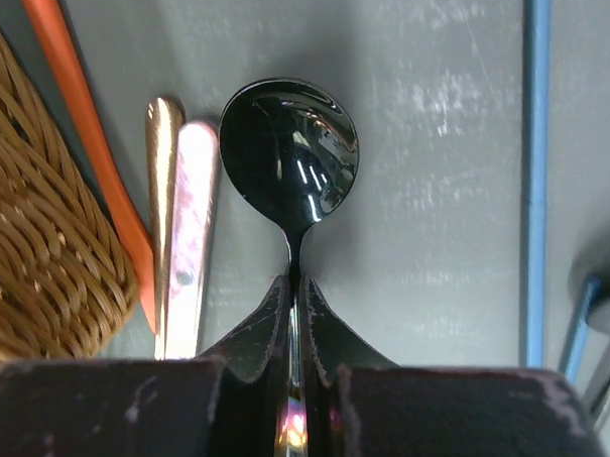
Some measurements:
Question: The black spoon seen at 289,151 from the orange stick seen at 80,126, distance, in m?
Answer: About 0.066 meters

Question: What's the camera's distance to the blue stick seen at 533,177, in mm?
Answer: About 121 millimeters

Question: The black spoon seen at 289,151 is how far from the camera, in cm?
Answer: About 11.5 centimeters

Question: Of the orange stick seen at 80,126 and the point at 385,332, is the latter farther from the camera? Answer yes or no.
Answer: Yes

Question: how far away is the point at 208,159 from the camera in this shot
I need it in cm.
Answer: About 12.0 centimeters

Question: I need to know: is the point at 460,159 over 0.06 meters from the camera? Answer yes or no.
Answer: Yes

